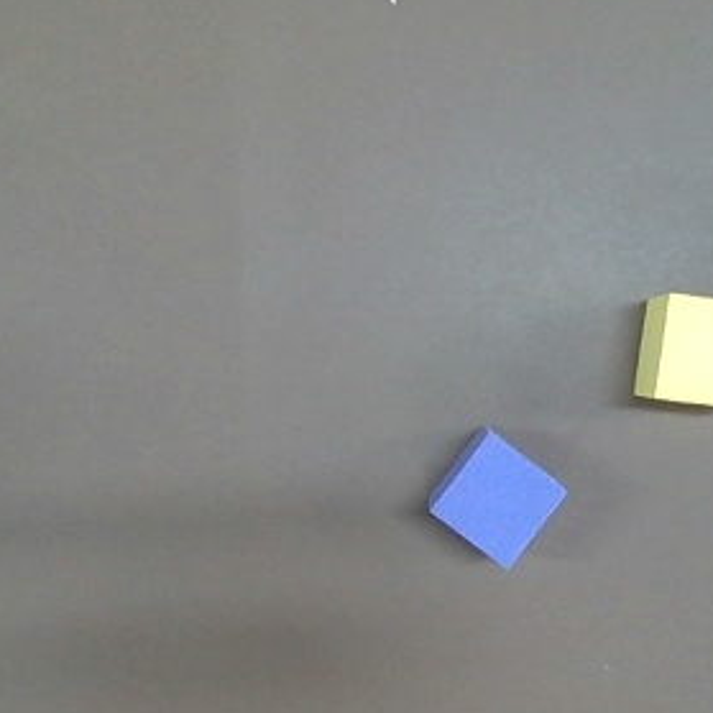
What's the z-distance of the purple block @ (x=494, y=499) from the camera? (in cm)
59.1 centimetres
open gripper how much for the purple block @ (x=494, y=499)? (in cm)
6.6 centimetres
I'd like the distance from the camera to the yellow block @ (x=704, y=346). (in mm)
575 millimetres
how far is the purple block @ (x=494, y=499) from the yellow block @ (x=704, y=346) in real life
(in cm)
15.1 centimetres
